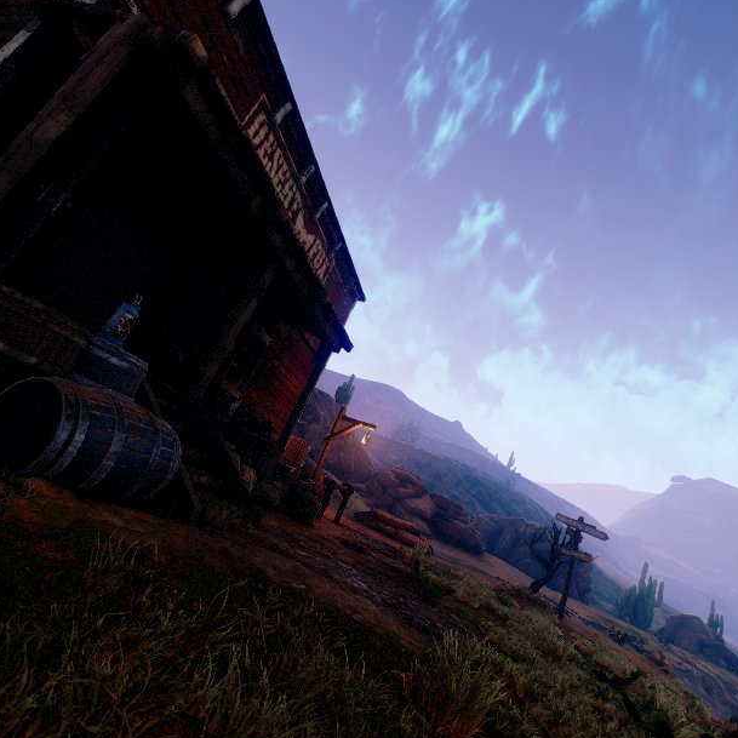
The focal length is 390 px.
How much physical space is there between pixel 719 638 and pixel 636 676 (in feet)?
147

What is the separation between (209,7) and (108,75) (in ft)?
12.9

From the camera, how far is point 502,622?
6.85 m

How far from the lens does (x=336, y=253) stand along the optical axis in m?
11.7

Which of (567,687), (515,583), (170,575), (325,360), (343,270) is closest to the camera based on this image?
(170,575)

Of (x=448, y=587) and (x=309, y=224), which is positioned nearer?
(x=448, y=587)

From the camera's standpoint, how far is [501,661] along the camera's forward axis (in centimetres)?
352

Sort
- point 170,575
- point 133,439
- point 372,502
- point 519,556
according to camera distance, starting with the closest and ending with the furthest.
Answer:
point 170,575
point 133,439
point 372,502
point 519,556

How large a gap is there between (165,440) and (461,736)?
2426 mm

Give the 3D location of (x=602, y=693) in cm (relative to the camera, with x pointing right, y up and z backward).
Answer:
(298, -414, -507)

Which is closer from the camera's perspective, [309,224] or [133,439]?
[133,439]

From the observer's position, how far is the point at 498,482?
2536 inches

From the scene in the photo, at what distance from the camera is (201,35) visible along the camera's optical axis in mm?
5775

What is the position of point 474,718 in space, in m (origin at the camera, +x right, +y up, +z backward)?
(0.45, -1.50, -1.70)

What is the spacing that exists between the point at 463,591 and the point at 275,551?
5211 millimetres

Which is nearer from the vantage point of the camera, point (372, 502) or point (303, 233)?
point (303, 233)

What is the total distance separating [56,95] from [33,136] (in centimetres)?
44

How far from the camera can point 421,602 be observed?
4.69 meters

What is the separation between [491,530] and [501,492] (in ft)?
72.4

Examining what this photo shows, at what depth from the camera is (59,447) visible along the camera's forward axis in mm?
2058

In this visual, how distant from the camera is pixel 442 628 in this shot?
4.00 m

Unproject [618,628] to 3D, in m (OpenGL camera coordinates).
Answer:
(17.52, -18.19, -27.82)

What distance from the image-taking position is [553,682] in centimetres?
423
